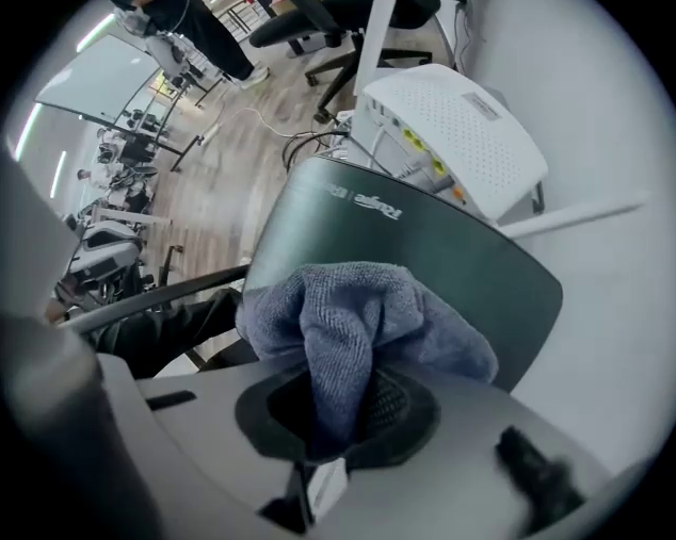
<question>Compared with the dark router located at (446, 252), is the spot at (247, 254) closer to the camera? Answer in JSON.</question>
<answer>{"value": false}</answer>
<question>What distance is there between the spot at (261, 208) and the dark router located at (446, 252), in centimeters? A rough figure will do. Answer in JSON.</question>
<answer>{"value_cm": 79}</answer>
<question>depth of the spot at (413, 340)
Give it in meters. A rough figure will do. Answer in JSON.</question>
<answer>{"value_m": 0.09}</answer>
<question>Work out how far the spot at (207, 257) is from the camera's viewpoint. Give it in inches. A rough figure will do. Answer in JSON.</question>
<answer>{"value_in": 34}</answer>
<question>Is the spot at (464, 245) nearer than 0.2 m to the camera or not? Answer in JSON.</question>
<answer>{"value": true}</answer>
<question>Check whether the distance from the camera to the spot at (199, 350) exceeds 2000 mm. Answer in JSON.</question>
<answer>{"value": false}</answer>
